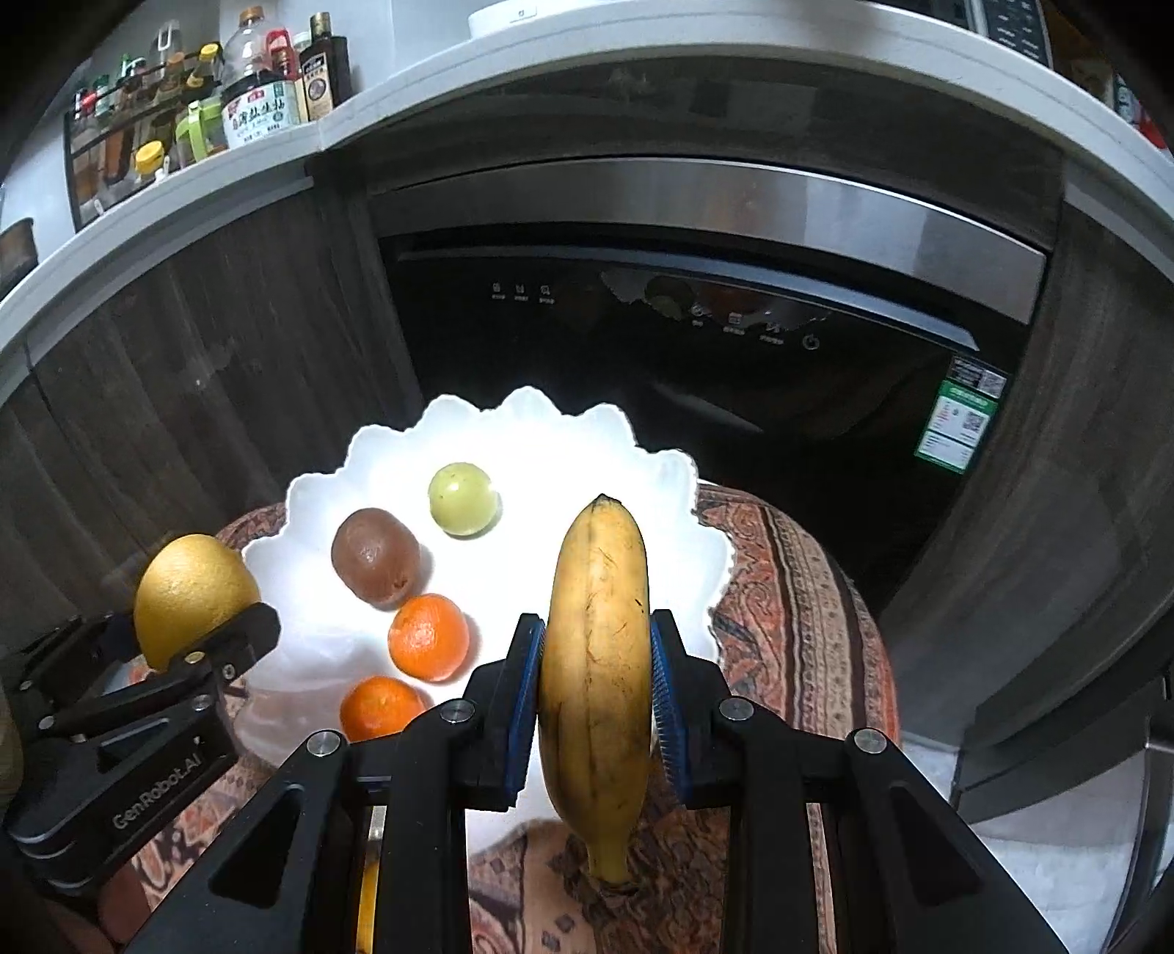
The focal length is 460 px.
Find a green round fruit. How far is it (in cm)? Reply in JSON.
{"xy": [464, 500], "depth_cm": 28.3}
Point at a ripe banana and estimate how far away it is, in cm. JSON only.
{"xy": [599, 646], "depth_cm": 9.8}
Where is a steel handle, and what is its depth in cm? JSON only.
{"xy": [705, 199], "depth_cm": 23.5}
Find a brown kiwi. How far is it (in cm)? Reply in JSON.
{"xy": [375, 556], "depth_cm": 24.7}
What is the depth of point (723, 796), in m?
0.061
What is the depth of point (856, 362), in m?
0.256
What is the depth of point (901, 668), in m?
0.425
